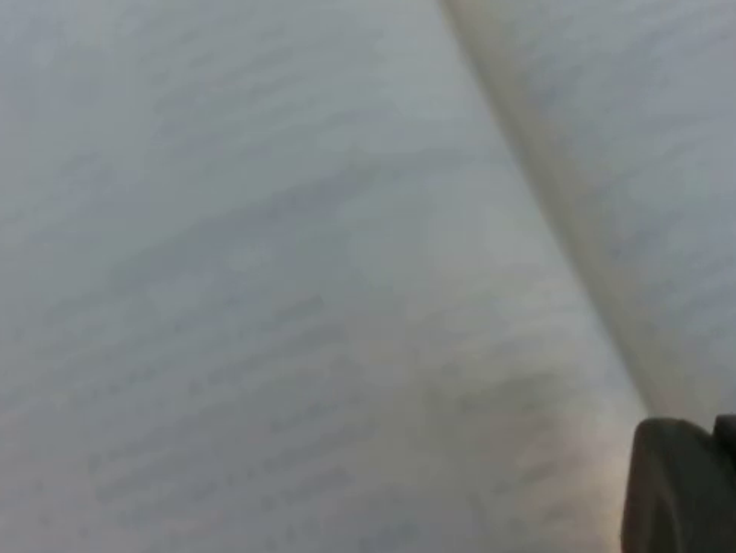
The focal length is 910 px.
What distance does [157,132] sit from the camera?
0.183m

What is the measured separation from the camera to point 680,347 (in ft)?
0.533

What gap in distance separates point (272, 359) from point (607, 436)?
5.9 centimetres

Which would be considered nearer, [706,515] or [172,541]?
[706,515]

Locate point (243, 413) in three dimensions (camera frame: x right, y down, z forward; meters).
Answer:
(-0.022, 0.024, 0.161)

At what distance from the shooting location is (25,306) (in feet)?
0.571

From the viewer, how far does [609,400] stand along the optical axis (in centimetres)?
16.2

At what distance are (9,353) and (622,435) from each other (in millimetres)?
112

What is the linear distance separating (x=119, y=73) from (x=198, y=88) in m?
0.019

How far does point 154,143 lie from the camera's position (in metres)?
0.183

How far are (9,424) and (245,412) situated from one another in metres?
0.044

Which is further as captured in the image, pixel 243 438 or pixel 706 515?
pixel 243 438

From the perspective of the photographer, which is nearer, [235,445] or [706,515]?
[706,515]

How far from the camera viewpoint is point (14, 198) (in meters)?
0.183

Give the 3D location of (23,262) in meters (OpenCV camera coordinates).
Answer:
(-0.067, -0.003, 0.178)

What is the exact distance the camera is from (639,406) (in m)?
0.162

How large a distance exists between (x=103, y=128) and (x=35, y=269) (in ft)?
0.106

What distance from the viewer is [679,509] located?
0.090 metres

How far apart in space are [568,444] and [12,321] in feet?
0.343

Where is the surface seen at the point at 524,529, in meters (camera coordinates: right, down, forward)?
(0.025, 0.041, 0.153)

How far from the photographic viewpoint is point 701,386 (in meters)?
0.160
